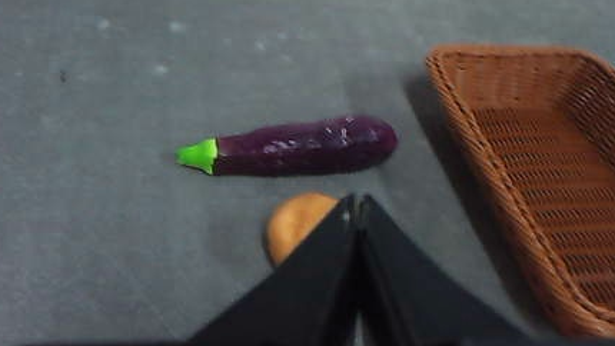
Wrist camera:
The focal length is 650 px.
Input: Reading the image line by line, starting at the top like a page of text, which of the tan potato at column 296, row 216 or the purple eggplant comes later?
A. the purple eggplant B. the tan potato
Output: B.
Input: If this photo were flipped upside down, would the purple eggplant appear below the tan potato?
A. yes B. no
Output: A.
